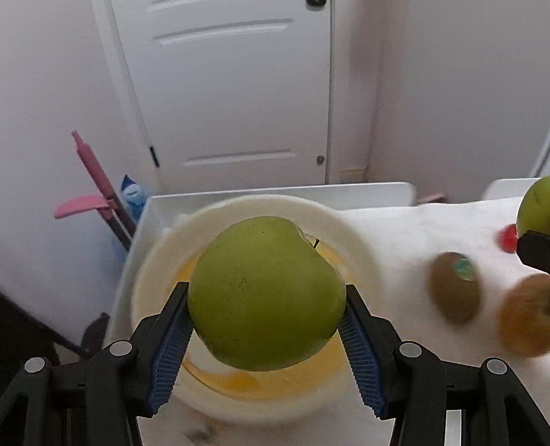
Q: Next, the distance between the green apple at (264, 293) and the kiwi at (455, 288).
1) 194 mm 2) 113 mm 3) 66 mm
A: 1) 194 mm
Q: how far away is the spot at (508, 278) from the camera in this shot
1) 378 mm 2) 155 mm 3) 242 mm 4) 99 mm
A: 3) 242 mm
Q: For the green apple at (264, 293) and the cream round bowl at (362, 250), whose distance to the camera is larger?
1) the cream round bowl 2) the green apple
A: 1) the cream round bowl
